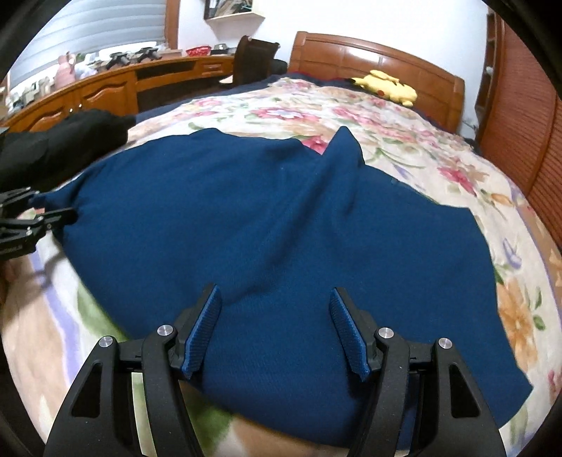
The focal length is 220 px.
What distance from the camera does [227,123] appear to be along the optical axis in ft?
1.502

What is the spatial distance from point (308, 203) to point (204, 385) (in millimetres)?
152

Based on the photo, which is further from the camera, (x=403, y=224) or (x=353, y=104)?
(x=353, y=104)

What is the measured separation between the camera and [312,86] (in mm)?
1185

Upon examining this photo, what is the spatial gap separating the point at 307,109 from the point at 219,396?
2.574 ft

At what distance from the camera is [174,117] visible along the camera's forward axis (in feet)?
1.709

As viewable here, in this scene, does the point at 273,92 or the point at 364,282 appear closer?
the point at 364,282

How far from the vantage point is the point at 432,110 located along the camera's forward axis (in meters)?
1.108

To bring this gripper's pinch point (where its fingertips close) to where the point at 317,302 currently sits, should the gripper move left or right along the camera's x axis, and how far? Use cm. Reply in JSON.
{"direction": "right", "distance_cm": 2.4}

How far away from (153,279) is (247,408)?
9.4 cm

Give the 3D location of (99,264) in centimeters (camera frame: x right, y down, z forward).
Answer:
(-12.6, 2.3, 11.7)

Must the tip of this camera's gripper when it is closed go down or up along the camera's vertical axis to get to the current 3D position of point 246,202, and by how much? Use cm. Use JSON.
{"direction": "up", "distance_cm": 6.3}

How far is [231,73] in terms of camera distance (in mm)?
1445

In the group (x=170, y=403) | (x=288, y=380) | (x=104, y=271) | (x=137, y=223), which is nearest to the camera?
(x=170, y=403)

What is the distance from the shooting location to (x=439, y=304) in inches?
4.67

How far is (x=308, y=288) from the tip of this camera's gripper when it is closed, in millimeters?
20

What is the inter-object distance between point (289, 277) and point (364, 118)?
83.8 cm

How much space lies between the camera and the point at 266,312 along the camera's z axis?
116mm

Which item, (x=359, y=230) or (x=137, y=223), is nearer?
(x=137, y=223)

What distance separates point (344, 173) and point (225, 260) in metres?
0.158

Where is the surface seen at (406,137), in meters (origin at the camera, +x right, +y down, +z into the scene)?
(0.470, -0.339, 0.610)

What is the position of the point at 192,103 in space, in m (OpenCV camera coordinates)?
(-0.308, -0.485, 0.665)

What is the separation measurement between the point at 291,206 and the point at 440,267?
14.3cm

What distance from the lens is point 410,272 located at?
143 millimetres

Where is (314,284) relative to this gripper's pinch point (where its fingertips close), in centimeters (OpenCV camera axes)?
(2.4, -0.4, 0.5)

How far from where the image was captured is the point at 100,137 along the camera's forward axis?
0.965 feet

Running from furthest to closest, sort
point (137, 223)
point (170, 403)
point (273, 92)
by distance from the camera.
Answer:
point (273, 92) → point (137, 223) → point (170, 403)
